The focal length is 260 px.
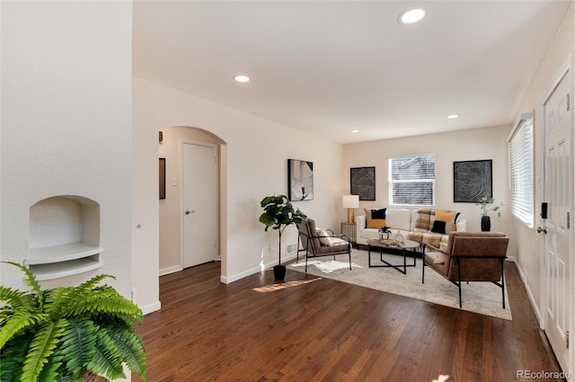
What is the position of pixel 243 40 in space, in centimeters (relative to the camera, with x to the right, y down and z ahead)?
(-36, -120, 210)

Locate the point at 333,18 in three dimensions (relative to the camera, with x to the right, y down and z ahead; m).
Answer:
(0.32, -1.21, 1.84)

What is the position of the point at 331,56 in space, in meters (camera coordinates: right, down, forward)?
(0.40, -1.21, 2.35)

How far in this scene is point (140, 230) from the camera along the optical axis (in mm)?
2846

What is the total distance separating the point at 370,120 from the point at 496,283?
9.52 ft

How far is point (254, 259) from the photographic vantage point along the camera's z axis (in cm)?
421

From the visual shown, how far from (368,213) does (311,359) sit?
4.31 meters

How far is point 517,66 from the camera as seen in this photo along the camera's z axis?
257cm

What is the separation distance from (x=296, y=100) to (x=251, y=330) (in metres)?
2.76

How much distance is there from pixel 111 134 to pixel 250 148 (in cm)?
287

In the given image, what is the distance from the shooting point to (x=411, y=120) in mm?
4562

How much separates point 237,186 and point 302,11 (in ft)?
8.43

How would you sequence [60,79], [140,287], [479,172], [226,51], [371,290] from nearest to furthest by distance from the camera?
[60,79] < [226,51] < [140,287] < [371,290] < [479,172]

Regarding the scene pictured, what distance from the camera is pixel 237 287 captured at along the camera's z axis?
3611 mm

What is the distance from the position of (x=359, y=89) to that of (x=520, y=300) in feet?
10.3

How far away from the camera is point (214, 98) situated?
340 centimetres

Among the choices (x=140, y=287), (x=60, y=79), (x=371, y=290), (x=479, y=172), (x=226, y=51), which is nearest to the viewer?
(x=60, y=79)

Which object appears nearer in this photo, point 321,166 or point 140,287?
point 140,287

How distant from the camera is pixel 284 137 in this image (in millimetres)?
4859

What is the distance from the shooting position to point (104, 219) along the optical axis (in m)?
1.29

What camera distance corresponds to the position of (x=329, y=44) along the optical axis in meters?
2.17

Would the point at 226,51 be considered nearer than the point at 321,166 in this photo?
Yes

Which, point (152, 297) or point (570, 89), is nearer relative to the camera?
point (570, 89)
